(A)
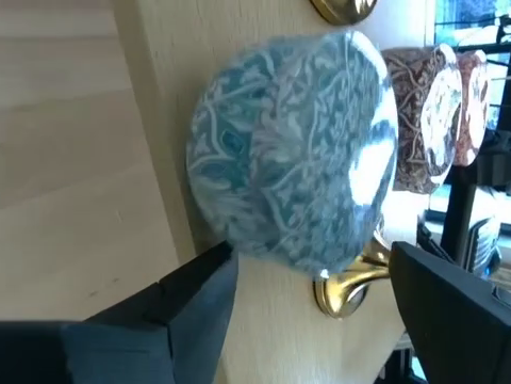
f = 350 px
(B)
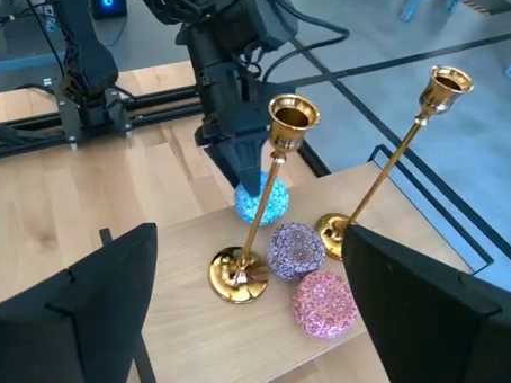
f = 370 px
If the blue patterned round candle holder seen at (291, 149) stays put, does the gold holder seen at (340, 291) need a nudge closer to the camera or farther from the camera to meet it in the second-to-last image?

closer

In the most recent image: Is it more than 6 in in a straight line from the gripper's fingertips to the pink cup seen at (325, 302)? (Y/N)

Y

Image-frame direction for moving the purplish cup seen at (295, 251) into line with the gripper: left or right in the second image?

left

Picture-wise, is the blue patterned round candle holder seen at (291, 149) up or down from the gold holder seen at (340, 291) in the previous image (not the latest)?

up

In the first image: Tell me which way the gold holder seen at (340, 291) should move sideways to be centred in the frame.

left

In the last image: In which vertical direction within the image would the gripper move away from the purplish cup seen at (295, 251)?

up

